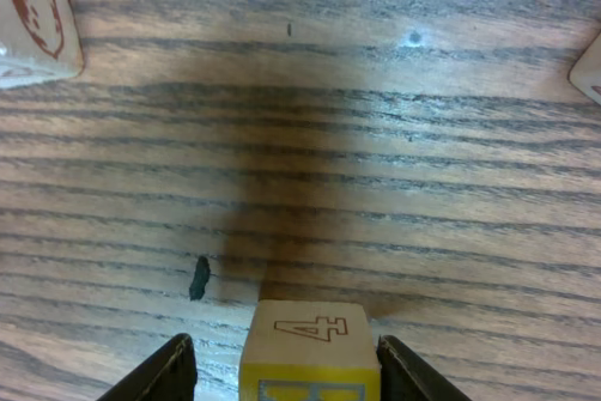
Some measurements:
Sideways, where's the small yellow-and-cream wooden letter cube seen at [308, 375] compared to the fingertips?
0.2 inches to the right, roughly.

